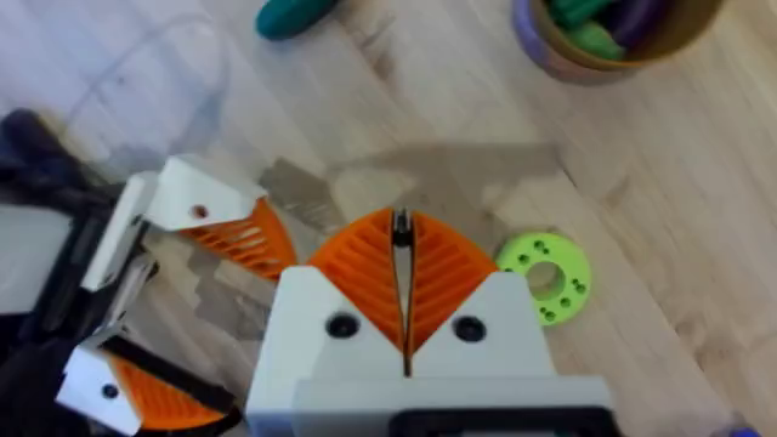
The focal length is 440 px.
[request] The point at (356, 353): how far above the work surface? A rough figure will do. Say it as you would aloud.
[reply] Three hundred thirty-six millimetres.
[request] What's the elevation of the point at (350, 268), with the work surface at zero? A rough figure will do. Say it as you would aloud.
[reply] Three hundred six millimetres.
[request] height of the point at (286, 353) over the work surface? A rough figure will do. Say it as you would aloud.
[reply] Three hundred thirty-eight millimetres.
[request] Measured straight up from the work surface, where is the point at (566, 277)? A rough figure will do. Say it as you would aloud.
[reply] Twenty-three millimetres.
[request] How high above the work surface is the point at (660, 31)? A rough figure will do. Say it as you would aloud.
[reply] Fifty millimetres.
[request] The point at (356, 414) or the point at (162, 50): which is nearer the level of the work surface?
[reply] The point at (162, 50).
